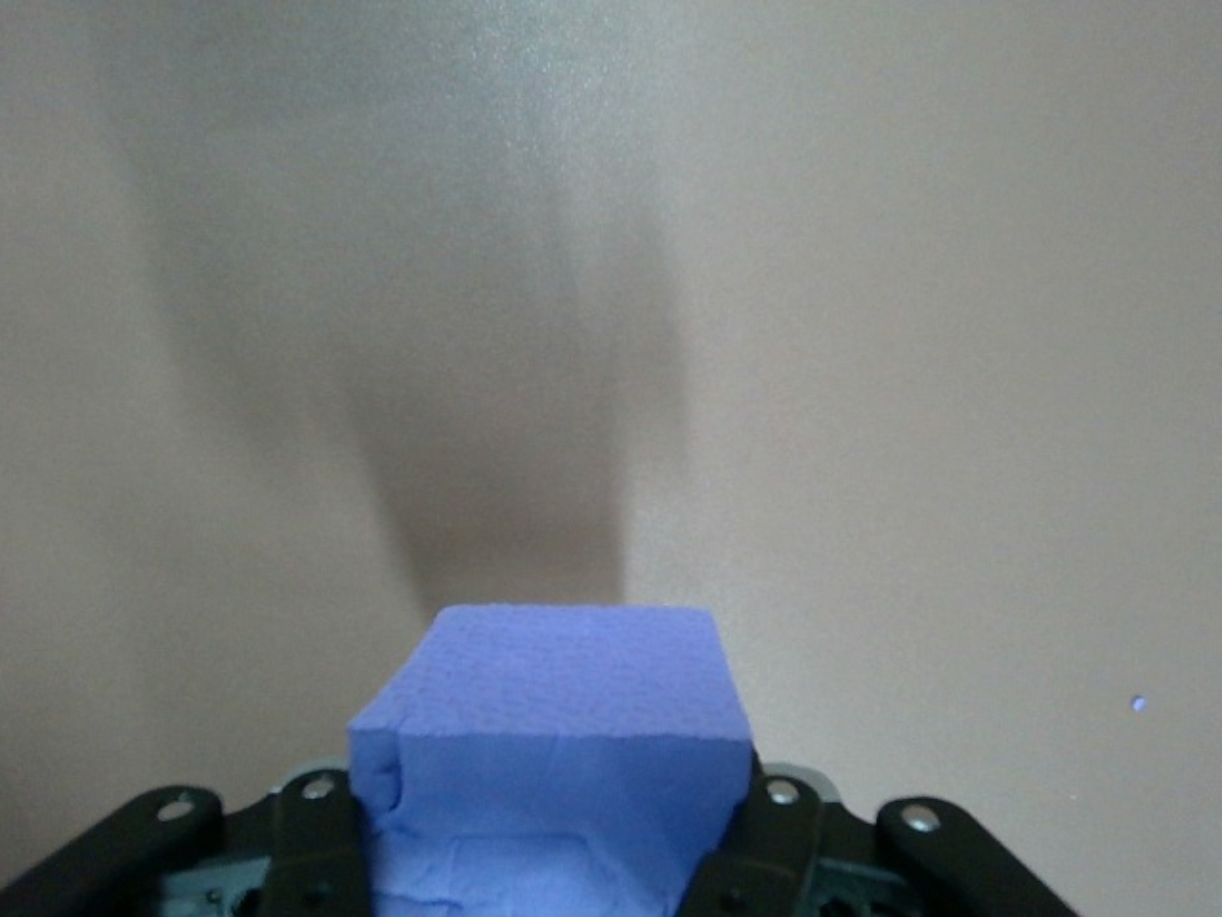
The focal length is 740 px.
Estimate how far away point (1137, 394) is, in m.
0.24
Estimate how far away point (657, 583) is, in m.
0.23
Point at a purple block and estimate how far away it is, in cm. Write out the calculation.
Location: (554, 755)
Edges: (352, 761), (749, 761)
Span in pixels = 749 - 352 = 397 px
Actual span ≈ 5.9 cm
Depth = focal length × actual span / span in pixels = 740 × 5.9 / 397 = 11.0 cm
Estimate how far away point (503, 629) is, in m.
0.15
